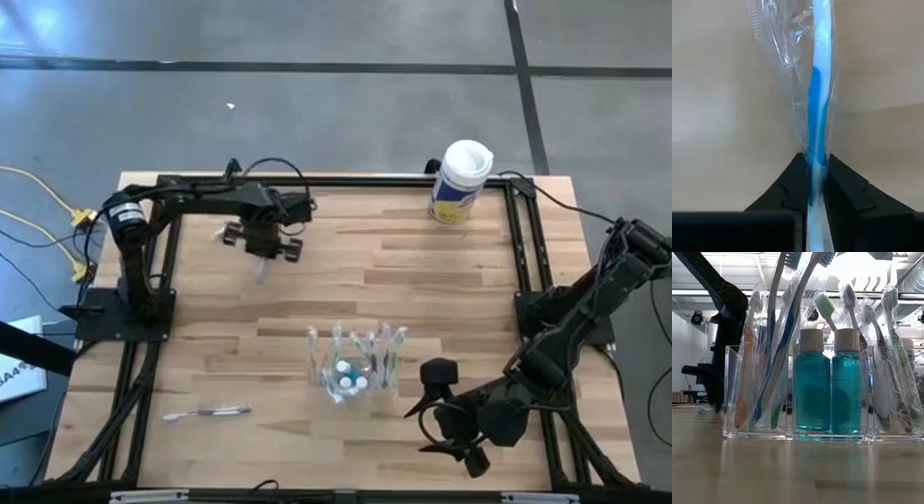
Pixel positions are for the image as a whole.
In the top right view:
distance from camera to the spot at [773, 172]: 10.7 cm
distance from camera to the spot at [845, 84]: 8.8 cm
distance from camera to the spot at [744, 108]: 9.8 cm
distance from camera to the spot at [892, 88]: 8.5 cm
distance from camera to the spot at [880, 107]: 8.8 cm
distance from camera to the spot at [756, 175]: 11.0 cm
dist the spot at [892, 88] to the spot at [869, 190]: 4.0 cm
